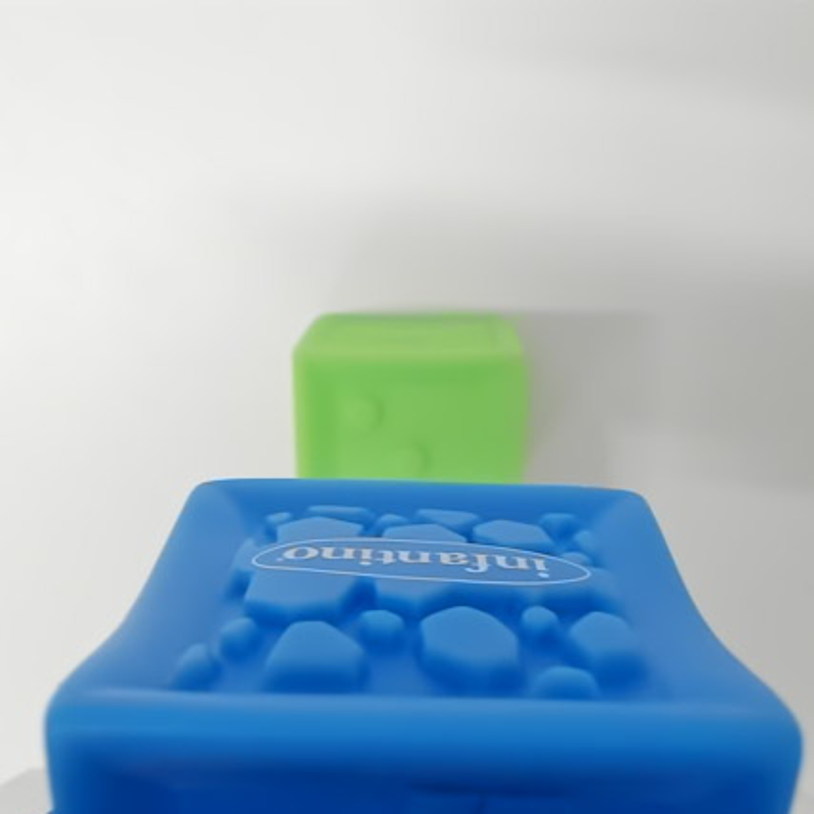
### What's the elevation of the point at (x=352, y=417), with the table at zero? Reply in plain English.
Measured up from the table, the point at (x=352, y=417) is at 4.9cm.

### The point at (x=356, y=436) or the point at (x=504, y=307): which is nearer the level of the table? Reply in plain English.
The one that's lower is the point at (x=504, y=307).

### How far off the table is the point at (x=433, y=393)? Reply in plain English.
Relative to the table, the height of the point at (x=433, y=393) is 4.9cm.

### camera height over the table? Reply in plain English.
The camera is 26.7cm above the table.

